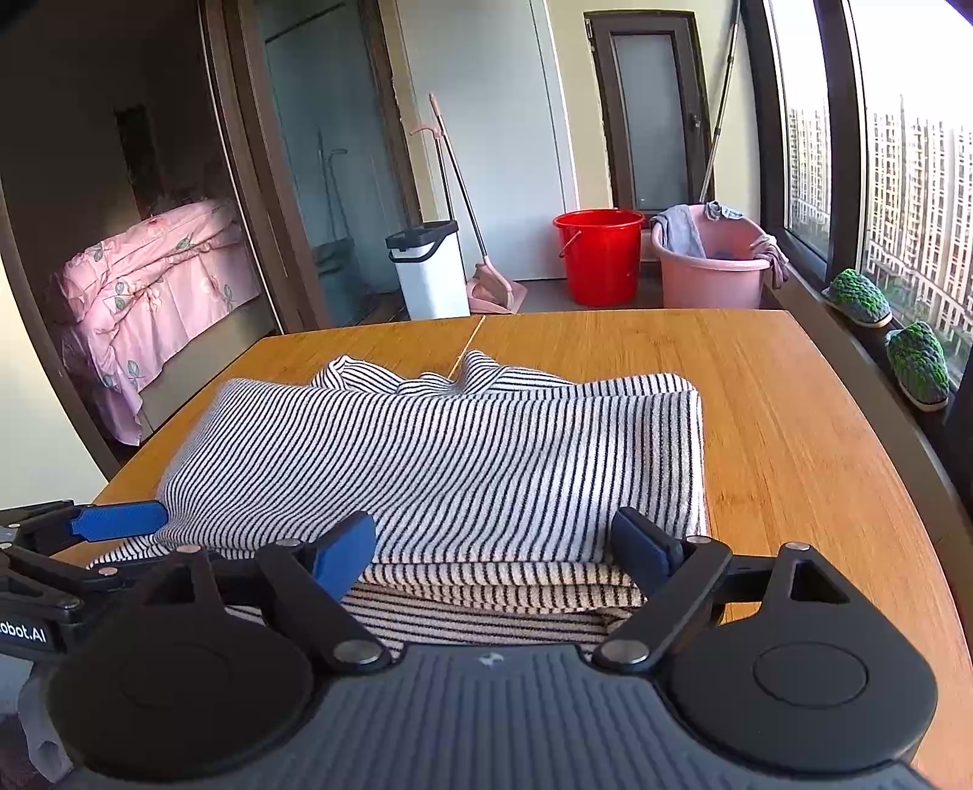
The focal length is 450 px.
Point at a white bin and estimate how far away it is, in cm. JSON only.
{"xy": [424, 253], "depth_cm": 139.9}
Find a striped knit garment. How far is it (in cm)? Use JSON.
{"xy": [491, 478], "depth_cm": 15.4}
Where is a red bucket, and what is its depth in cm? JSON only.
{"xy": [602, 239], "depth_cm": 146.2}
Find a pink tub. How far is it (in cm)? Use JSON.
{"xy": [691, 281], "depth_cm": 122.4}
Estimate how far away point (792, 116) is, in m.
1.12
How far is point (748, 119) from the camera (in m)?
1.29
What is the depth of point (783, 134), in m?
1.21
